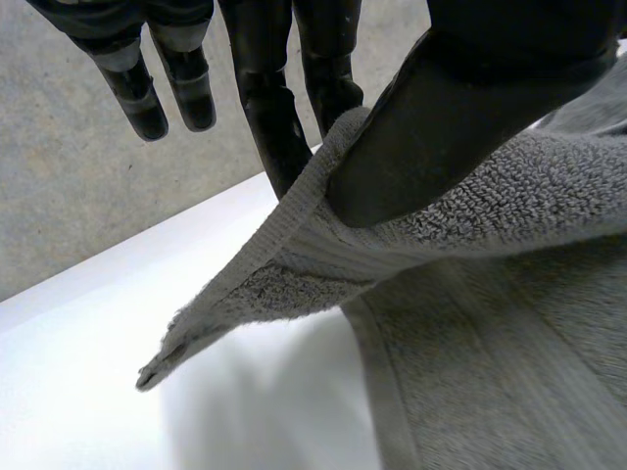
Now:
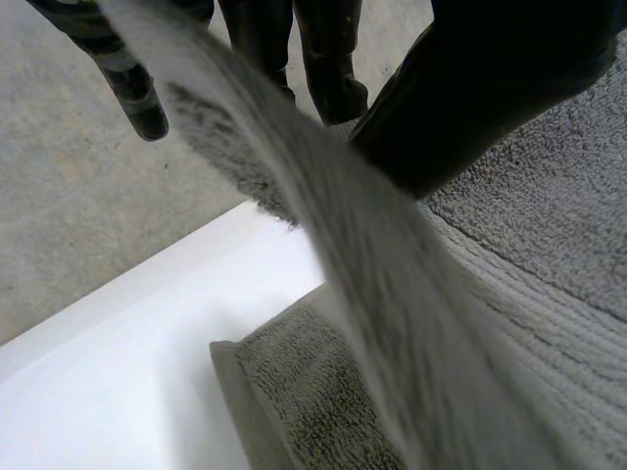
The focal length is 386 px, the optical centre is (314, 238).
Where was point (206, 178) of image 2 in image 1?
[167, 179]
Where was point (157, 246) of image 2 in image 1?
[118, 237]
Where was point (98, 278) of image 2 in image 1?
[63, 262]
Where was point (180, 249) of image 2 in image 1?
[137, 242]
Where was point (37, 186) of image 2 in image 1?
[10, 179]
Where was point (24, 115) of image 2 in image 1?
out of view
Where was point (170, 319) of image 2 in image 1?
[111, 311]
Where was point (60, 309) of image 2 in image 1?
[27, 287]
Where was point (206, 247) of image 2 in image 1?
[158, 244]
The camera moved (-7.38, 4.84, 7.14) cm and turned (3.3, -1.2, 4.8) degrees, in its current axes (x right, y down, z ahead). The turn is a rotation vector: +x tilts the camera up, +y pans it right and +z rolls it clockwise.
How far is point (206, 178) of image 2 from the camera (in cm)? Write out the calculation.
Same point in image 1: (167, 179)
Lens distortion: small
Corrected for the turn = (167, 179) rotated by (-3.3, 1.2, -4.8) degrees = (174, 214)
Parallax in y = 214 - 178 = 36 px
Pixels from centre = 214 - 238 = -24 px
Depth = (focal length × move down - pixels from centre × move ahead) / parallax = (386 × 4.84 - (-24) × 7.14) / 36 = (1868.24 - (-171.36)) / 36 = 2039.6 / 36 = 56.7 cm
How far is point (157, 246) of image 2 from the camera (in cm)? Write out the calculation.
Same point in image 1: (118, 237)
Lens distortion: small
Corrected for the turn = (118, 237) rotated by (-3.3, 1.2, -4.8) degrees = (129, 275)
Parallax in y = 275 - 246 = 29 px
Pixels from centre = 275 - 238 = 37 px
Depth = (focal length × move down - pixels from centre × move ahead) / parallax = (386 × 4.84 - 37 × 7.14) / 29 = (1868.24 - 264.18) / 29 = 1604.06 / 29 = 55.3 cm
